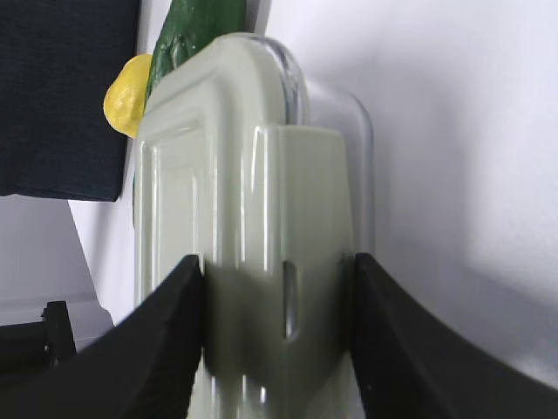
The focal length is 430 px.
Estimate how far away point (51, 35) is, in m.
0.350
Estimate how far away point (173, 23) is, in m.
0.215
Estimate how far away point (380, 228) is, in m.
0.147
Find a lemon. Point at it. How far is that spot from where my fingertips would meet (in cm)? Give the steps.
Where the fingertips would meet: pixel (276, 283), depth ≈ 12.1 cm
Lemon: pixel (125, 99), depth ≈ 28.2 cm
Ahead = object depth - fingertip depth = 28.2 - 12.1 = 16.1 cm
Right of the fingertips ≈ -10.1 cm
Down from the fingertips ≈ -8.7 cm
Total distance = √(ahead² + right² + down²) = √(16.1² + (-10.1)² + (-8.7)²) = 20.9 cm
